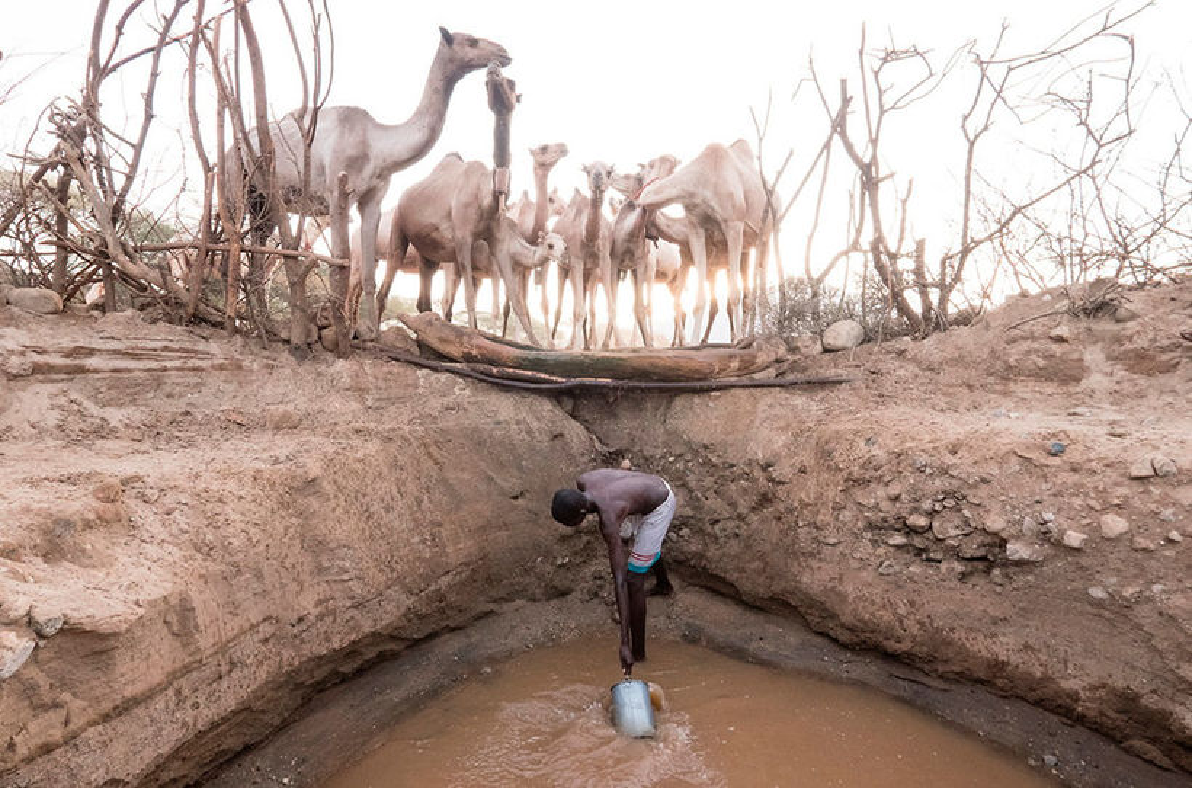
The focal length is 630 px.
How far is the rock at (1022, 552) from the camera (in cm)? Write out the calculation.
Edges: (1004, 551), (1043, 553)
True size ≈ 19.2 cm
Size in the image = sqrt((1043 - 1004)^2 + (553 - 551)^2) = 39 px
Depth = focal length * true size / size in the image = 630 * 19.2 / 39 = 310.2 cm
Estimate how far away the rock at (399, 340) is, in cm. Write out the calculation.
Edges: (377, 336), (419, 352)
True size ≈ 34.9 cm
Size in the image = sqrt((419 - 377)^2 + (352 - 336)^2) = 45 px
Depth = focal length * true size / size in the image = 630 * 34.9 / 45 = 488.6 cm
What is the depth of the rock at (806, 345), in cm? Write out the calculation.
Edges: (788, 347), (822, 345)
True size ≈ 28.6 cm
Size in the image = sqrt((822 - 788)^2 + (347 - 345)^2) = 34 px
Depth = focal length * true size / size in the image = 630 * 28.6 / 34 = 529.9 cm
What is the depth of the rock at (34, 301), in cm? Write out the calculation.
Edges: (5, 298), (63, 303)
True size ≈ 33.7 cm
Size in the image = sqrt((63 - 5)^2 + (303 - 298)^2) = 58 px
Depth = focal length * true size / size in the image = 630 * 33.7 / 58 = 366.1 cm
